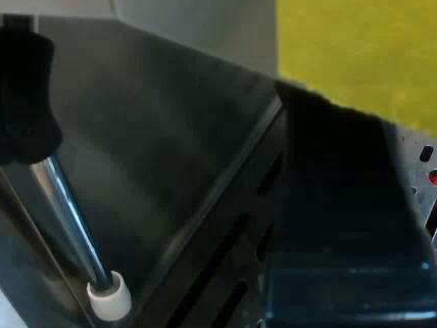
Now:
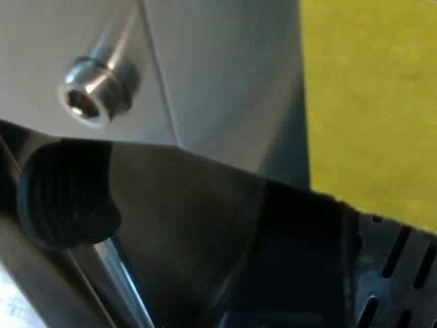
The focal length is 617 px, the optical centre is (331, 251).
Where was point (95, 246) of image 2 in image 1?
[32, 168]
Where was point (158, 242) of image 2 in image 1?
[108, 176]
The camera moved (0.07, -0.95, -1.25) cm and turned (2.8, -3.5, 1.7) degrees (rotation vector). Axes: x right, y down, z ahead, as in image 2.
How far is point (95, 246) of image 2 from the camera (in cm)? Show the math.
Same point in image 1: (32, 168)
Lens distortion: small
Without the rotation = (32, 168) rotated by (-2.8, 3.5, -1.7) degrees = (77, 208)
Shift in y = 208 - 246 = -38 px
Pixels from centre = 208 - 251 = -43 px
Depth = (focal length * move down - pixels from centre * move ahead) / shift = (617 * (-0.95) - (-43) * (-1.25)) / (-38) = (-586.15 - 53.75) / (-38) = -639.9 / (-38) = 16.8 cm
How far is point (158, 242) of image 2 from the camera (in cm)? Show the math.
Same point in image 1: (108, 176)
Lens distortion: small
Without the rotation = (108, 176) rotated by (-2.8, 3.5, -1.7) degrees = (149, 214)
Shift in y = 214 - 242 = -28 px
Pixels from centre = 214 - 251 = -37 px
Depth = (focal length * move down - pixels from centre * move ahead) / shift = (617 * (-0.95) - (-37) * (-1.25)) / (-28) = (-586.15 - 46.25) / (-28) = -632.4 / (-28) = 22.6 cm
